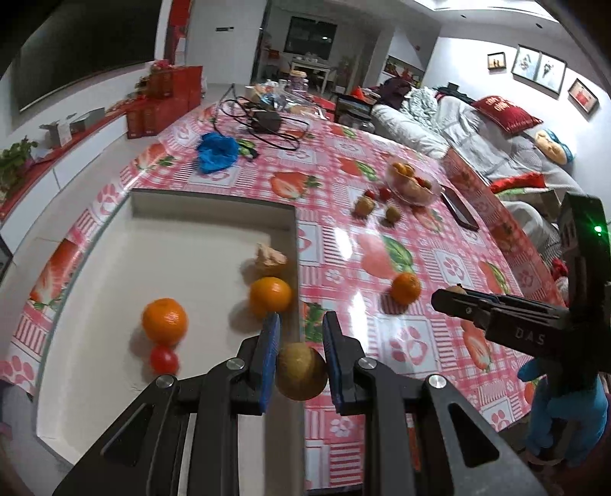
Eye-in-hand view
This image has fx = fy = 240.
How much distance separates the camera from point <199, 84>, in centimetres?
203.3
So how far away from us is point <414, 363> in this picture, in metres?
0.193
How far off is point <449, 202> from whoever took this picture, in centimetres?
44.4
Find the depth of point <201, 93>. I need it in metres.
2.197
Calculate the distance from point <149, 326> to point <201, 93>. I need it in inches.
125.2
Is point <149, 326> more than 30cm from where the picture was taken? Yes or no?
no
